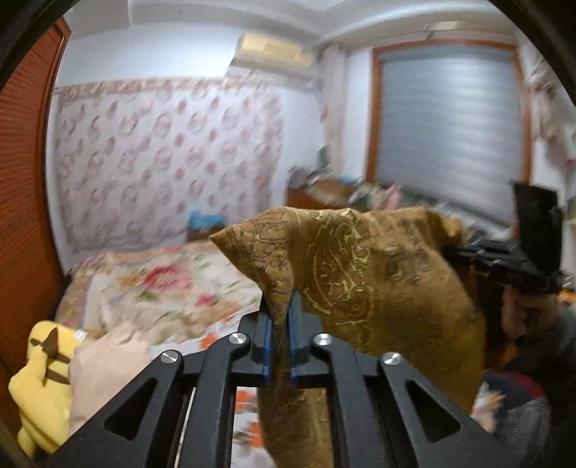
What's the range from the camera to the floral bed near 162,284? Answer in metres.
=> Maybe 0.95 m.
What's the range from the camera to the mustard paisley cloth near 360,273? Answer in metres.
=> Maybe 0.13 m.
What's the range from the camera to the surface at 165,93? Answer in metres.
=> Maybe 1.42 m.
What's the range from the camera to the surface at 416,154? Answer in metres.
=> Maybe 1.53 m.
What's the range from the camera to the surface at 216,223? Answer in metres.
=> Maybe 1.97 m.
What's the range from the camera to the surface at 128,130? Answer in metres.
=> Maybe 1.38 m.
